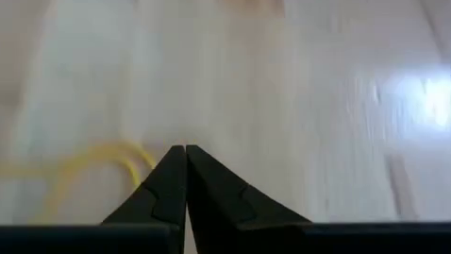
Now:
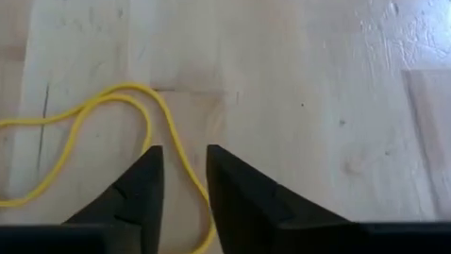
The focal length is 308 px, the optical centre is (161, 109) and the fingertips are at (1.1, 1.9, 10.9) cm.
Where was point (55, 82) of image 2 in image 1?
[47, 132]
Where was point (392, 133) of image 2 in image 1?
[373, 211]
